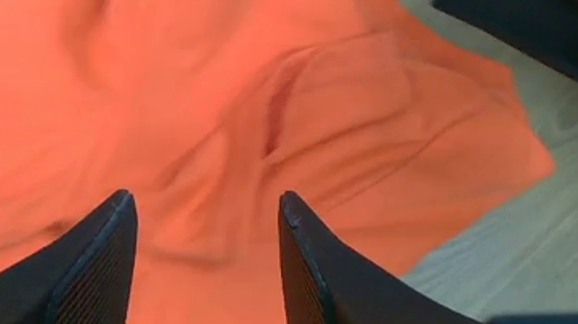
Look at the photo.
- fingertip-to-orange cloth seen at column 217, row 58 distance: 15.6 centimeters
